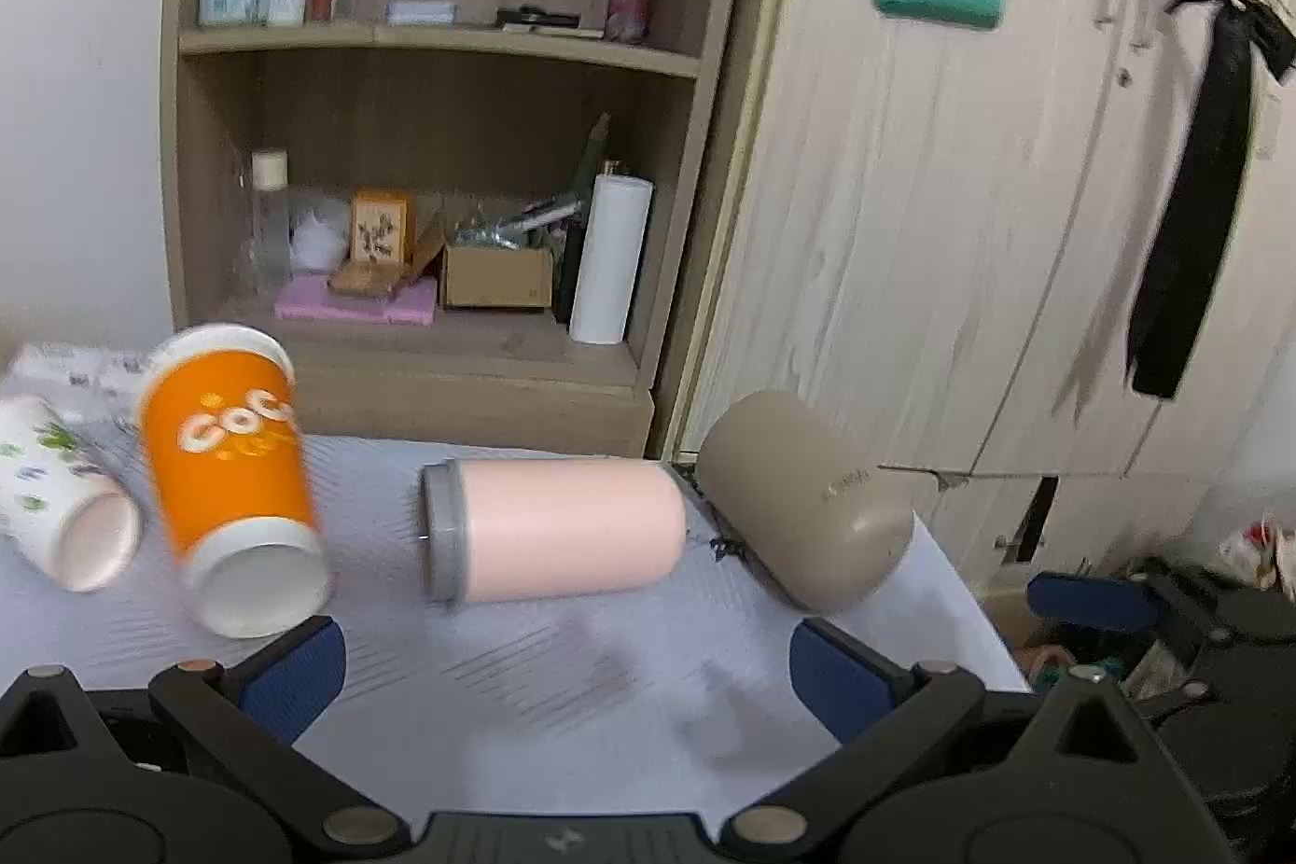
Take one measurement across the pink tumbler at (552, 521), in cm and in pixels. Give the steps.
Real span ≈ 6.2 cm
Edge pixels: (547, 457), (559, 597)
Span in the image = √((559 − 547)² + (597 − 457)²) = 141 px
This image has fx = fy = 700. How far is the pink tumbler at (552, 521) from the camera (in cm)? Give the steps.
Depth = focal length × real span / span in the image = 700 × 6.2 / 141 = 30.8 cm
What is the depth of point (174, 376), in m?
0.290
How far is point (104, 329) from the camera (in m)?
0.953
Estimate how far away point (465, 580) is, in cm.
27.6
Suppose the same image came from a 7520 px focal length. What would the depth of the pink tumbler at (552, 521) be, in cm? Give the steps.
Depth = focal length × real span / span in the image = 7520 × 6.2 / 141 = 330.7 cm
